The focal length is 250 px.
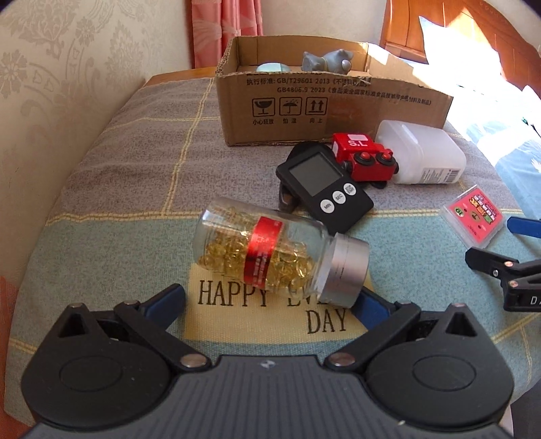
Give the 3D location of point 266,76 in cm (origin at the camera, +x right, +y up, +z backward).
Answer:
(0.0, 12.5, -18.3)

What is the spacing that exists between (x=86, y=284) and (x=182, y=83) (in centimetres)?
33.5

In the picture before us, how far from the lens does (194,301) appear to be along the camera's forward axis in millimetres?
150

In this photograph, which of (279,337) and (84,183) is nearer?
(279,337)

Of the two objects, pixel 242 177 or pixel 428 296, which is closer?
pixel 428 296

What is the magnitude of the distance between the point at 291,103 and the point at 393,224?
0.448 ft

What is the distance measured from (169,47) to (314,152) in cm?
60.0

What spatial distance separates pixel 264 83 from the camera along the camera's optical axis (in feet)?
0.620

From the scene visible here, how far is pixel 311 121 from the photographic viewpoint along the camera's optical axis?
0.224m

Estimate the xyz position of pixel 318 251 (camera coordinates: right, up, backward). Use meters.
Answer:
(0.026, -0.012, -0.127)

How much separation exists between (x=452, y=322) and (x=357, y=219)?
4.57 inches

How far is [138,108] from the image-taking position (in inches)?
11.81

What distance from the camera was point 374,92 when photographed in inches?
7.74

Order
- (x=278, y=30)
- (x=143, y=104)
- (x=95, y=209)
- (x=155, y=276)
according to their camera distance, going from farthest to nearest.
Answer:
(x=278, y=30)
(x=143, y=104)
(x=95, y=209)
(x=155, y=276)

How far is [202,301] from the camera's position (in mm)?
150

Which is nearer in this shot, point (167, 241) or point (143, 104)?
point (167, 241)

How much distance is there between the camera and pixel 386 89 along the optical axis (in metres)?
0.194

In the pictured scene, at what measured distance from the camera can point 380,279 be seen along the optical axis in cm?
15.8

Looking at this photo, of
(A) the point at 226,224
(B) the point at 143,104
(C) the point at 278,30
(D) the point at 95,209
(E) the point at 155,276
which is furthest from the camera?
(C) the point at 278,30

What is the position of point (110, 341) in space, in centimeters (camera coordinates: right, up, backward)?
(-4.8, -3.5, -6.0)

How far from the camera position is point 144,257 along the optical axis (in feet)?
0.550

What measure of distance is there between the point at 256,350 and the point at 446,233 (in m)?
0.183

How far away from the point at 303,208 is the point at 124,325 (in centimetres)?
15.0
